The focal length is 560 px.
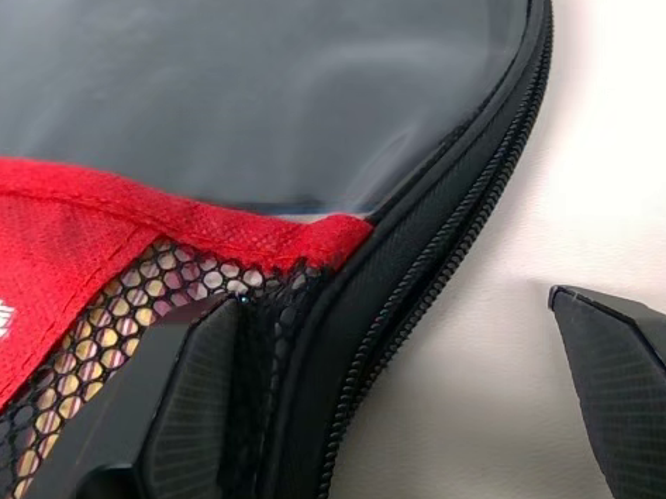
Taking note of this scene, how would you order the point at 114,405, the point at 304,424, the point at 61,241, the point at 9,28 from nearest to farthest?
the point at 114,405 < the point at 304,424 < the point at 61,241 < the point at 9,28

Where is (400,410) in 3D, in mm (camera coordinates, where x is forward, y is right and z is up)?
(103, 13, -30)

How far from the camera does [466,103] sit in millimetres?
110

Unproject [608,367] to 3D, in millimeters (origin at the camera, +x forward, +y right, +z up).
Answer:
(82, 42, -18)

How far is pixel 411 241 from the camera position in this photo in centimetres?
9.7

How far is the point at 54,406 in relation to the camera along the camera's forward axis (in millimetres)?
101

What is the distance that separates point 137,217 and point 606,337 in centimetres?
8.8

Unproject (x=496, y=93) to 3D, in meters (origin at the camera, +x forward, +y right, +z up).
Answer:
(0.108, 0.032, 0.031)

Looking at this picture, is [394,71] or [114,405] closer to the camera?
[114,405]

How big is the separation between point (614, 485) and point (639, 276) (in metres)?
0.042

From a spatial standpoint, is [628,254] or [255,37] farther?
[255,37]

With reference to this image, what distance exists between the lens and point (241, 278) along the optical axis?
0.330 feet

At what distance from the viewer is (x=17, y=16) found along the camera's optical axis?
192 mm

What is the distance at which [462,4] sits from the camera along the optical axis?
0.412ft

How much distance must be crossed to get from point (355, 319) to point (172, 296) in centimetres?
3.6

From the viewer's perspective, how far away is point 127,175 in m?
0.127

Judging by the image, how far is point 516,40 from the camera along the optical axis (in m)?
0.117

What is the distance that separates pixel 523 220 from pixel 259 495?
0.233ft

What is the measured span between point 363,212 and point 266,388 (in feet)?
0.117

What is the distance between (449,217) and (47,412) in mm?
82

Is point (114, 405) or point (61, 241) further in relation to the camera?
point (61, 241)

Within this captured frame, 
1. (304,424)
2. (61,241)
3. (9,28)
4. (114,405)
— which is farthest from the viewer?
(9,28)

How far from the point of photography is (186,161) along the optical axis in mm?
126
